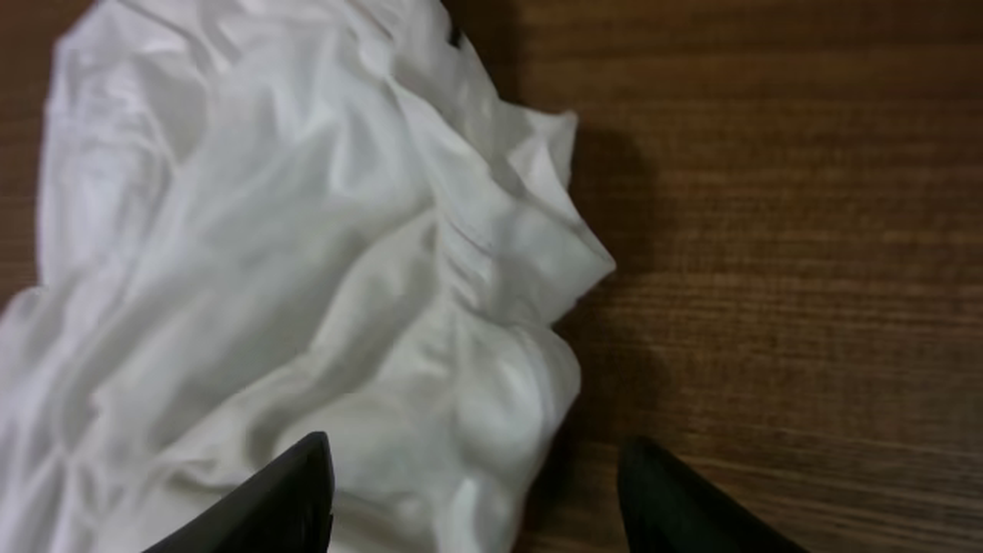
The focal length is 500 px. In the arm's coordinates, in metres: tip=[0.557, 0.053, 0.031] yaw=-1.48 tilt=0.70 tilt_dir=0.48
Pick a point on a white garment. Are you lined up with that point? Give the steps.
White garment: pixel (323, 254)
Spot straight below the gripper: (515, 444)
Error right in the image ≈ -0.062 m
Error up in the image ≈ 0.052 m
Image right, in the arm's axes = (cos(yaw), sin(yaw)) = (cos(-1.48), sin(-1.48)) = (0.091, -0.996)
Image up, in the arm's axes = (-sin(yaw), cos(yaw)) = (0.996, 0.091)
Move = error right × image right + error up × image up = -0.062 × (0.091, -0.996) + 0.052 × (0.996, 0.091) = (0.046, 0.066) m
Goal = tip + move = (0.557, 0.053) + (0.046, 0.066) = (0.603, 0.119) m
Length of the move = √(0.046² + 0.066²) = 0.080 m
Lined up (within 0.02 m)? 0.080 ≥ 0.02, so no
